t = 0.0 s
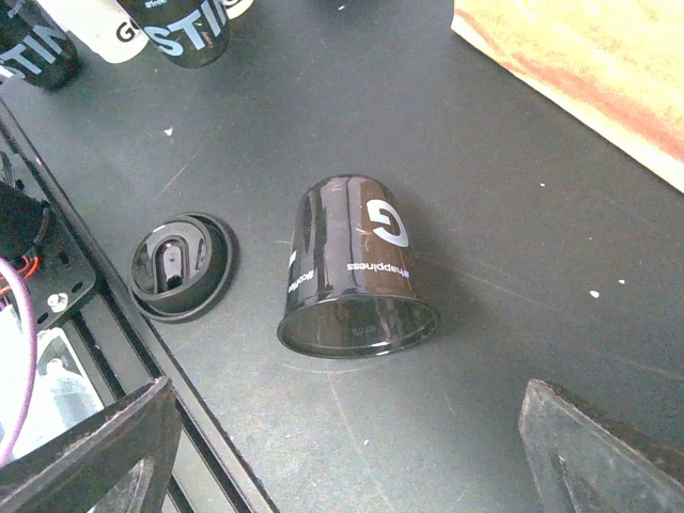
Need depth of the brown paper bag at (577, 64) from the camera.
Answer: 25.8 centimetres
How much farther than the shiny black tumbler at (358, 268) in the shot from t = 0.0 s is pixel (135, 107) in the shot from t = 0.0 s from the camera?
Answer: 20.5 centimetres
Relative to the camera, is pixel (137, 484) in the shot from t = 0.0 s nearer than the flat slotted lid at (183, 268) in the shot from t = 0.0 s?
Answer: yes
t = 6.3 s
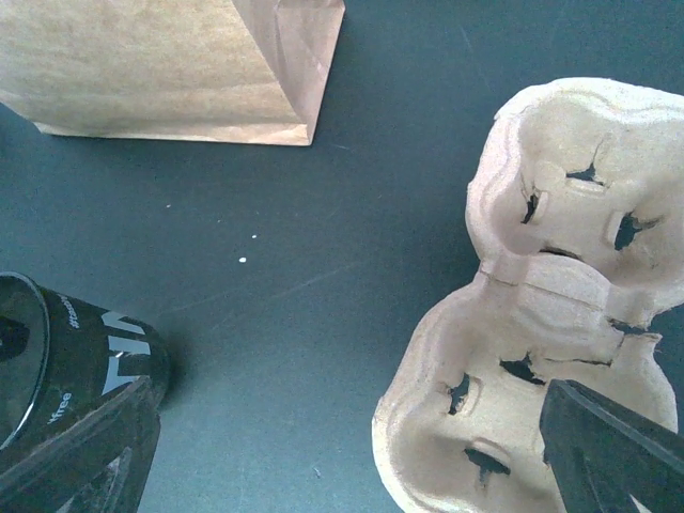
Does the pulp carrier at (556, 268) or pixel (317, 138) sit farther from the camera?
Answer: pixel (317, 138)
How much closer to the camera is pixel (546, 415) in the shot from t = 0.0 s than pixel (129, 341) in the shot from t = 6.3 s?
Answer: 14.2 centimetres
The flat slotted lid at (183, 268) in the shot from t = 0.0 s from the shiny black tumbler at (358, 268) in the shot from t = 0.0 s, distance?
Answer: 15.5 centimetres
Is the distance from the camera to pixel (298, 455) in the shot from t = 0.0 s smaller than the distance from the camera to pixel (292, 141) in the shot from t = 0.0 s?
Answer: yes
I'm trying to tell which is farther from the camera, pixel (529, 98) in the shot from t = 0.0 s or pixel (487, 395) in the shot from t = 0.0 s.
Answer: pixel (529, 98) in the shot from t = 0.0 s
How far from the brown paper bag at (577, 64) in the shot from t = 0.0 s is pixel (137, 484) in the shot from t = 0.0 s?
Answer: 30.8 centimetres
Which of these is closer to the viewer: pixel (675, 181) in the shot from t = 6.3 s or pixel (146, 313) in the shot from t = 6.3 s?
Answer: pixel (675, 181) in the shot from t = 6.3 s
